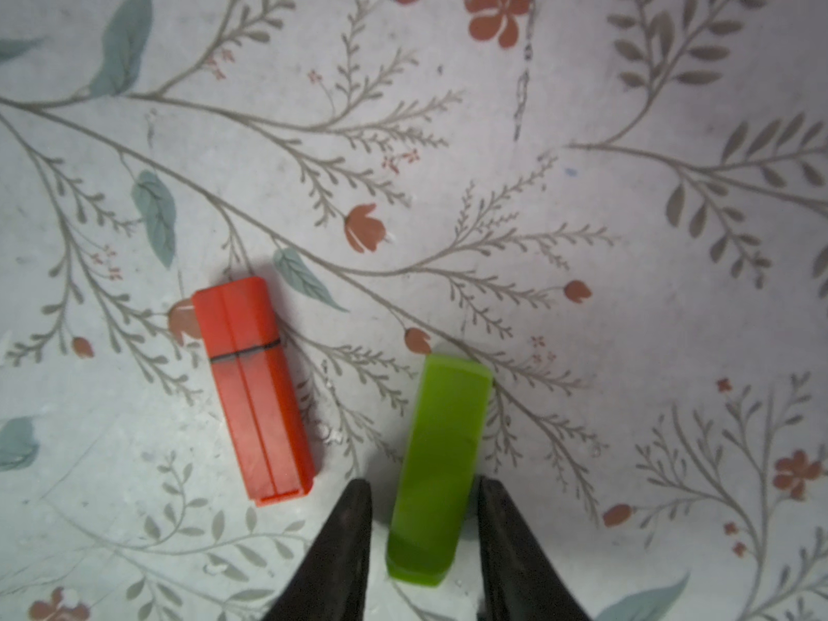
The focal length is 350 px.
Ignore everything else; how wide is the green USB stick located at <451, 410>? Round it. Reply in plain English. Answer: To grasp the green USB stick located at <451, 410>, the gripper must open about 2 centimeters.
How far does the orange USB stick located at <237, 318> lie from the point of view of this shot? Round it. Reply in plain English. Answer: The camera is separated from the orange USB stick located at <237, 318> by 9 centimeters.
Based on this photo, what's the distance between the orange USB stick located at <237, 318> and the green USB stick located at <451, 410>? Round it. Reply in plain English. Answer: As the crow flies, the orange USB stick located at <237, 318> to the green USB stick located at <451, 410> is 6 centimeters.
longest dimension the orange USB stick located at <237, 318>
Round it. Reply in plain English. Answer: Physically, the orange USB stick located at <237, 318> is about 5 centimeters in length.
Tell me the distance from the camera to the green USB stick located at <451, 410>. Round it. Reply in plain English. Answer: The camera is separated from the green USB stick located at <451, 410> by 9 centimeters.
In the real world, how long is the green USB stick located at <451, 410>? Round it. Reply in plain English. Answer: The object referred to as the green USB stick located at <451, 410> is roughly 6 centimeters long.
